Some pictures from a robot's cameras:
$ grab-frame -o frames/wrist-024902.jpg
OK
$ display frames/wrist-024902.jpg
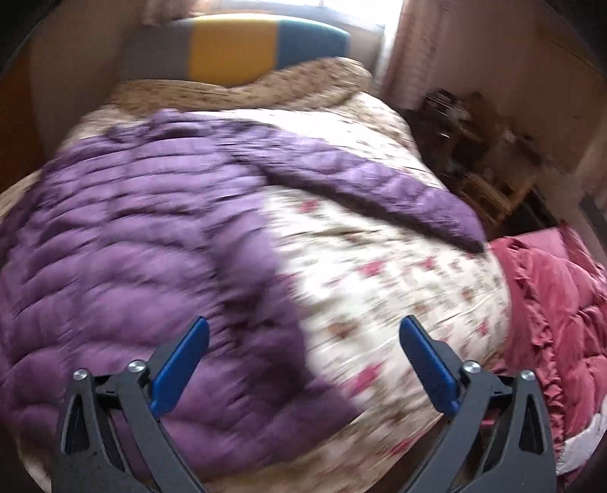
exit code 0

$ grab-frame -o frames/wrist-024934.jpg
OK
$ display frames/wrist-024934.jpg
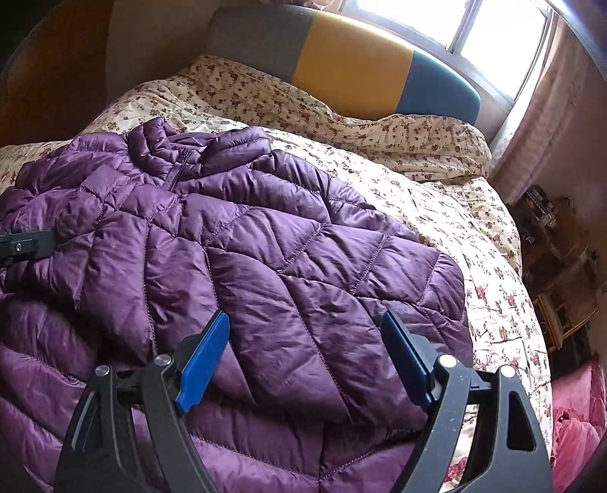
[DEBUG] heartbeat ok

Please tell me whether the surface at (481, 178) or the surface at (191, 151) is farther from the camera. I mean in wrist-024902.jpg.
surface at (481, 178)

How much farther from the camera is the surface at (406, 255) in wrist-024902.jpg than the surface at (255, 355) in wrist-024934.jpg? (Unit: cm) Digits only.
17.1

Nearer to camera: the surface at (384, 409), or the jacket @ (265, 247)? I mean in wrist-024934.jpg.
surface at (384, 409)

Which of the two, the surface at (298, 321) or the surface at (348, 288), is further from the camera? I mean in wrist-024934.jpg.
surface at (348, 288)

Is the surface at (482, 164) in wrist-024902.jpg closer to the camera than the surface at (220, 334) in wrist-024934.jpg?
no

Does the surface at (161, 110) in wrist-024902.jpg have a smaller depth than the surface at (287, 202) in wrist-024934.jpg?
no

